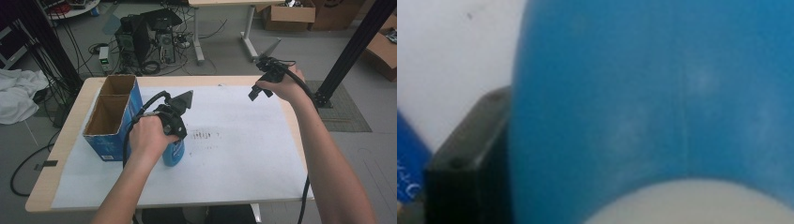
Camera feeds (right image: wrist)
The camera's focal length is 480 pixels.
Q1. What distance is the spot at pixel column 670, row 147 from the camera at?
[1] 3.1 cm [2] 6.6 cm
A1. 2

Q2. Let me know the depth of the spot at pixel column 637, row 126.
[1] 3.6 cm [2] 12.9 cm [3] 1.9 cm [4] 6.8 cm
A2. 4

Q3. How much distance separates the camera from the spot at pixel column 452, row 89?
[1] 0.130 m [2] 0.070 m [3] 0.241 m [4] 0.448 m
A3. 3

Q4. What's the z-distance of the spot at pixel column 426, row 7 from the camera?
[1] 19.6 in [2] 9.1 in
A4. 2

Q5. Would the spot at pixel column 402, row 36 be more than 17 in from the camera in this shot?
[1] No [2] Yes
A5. 1

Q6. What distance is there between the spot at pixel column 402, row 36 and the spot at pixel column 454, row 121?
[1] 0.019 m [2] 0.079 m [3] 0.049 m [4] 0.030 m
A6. 3

